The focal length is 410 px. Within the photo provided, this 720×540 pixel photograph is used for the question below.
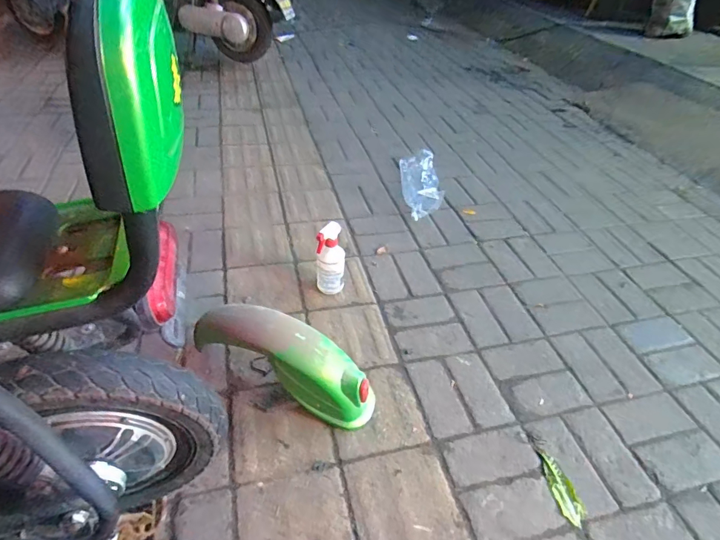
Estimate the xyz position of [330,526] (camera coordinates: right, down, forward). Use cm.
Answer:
(-5.1, 44.6, 71.3)

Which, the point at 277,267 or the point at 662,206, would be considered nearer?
the point at 277,267

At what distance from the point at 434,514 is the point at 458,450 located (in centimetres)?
13.8

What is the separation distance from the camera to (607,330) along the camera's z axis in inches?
44.35

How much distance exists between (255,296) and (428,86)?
201.8cm

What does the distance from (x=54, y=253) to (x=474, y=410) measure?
0.83 metres

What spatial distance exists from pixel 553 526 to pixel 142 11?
3.069 feet

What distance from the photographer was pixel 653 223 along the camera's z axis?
1.52 metres

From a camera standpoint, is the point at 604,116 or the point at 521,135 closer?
the point at 521,135

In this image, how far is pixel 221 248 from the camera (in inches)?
48.51

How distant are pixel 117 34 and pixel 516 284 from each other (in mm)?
1214

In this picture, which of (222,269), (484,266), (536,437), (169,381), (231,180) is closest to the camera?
(169,381)

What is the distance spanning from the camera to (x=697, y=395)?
3.259 ft

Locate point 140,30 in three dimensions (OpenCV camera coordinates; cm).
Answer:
(-11.9, -13.0, 22.0)

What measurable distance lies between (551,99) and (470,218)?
155.7 centimetres

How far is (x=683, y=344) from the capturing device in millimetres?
1119

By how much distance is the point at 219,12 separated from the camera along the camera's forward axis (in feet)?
7.32

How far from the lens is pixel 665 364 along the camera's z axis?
1.06 m

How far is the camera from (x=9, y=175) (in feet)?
4.88

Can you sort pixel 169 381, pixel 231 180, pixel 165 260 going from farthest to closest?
pixel 231 180, pixel 169 381, pixel 165 260

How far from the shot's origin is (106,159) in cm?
23.2

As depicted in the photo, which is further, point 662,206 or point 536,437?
point 662,206

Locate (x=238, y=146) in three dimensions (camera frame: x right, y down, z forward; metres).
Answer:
(-0.513, -0.517, 1.713)
